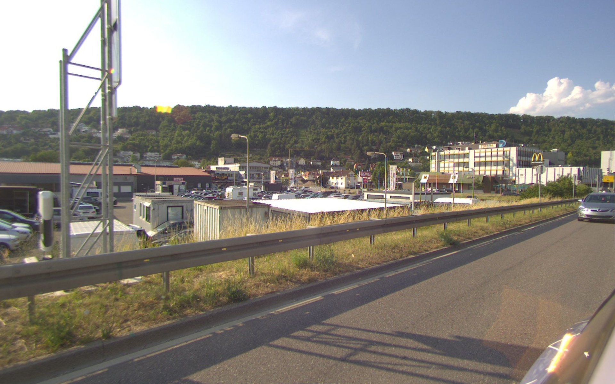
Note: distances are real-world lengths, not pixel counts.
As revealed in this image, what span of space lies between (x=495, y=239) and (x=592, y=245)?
7.14ft

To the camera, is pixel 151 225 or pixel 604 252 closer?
pixel 604 252

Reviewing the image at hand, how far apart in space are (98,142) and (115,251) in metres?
6.40

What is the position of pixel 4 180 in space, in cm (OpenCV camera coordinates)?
(-2921, -79, 3105)

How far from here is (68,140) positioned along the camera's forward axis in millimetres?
4573

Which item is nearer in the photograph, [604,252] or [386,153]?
[604,252]

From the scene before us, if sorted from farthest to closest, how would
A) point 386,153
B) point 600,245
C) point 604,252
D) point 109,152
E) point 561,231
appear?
point 386,153 > point 561,231 > point 600,245 > point 604,252 > point 109,152

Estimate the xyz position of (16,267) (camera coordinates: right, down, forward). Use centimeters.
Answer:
(-1316, 348, 1456)

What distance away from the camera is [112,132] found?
4450 millimetres

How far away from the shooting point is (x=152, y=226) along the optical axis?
805 inches

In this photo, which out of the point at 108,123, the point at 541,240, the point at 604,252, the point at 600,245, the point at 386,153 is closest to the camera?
the point at 108,123

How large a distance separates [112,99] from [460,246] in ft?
26.9

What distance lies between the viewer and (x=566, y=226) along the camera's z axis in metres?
13.0

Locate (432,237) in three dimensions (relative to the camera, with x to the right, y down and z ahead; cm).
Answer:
(346, 126, 853)

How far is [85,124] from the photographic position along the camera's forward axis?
4508 millimetres

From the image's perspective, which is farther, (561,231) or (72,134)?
(561,231)

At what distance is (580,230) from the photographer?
11589 mm

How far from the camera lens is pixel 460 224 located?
1126 cm

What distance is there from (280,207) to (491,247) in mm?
12183

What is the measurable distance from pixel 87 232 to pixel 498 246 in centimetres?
1141

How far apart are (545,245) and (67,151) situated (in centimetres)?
1074

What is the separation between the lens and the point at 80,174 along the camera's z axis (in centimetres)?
7639

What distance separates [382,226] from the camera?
6.94 meters
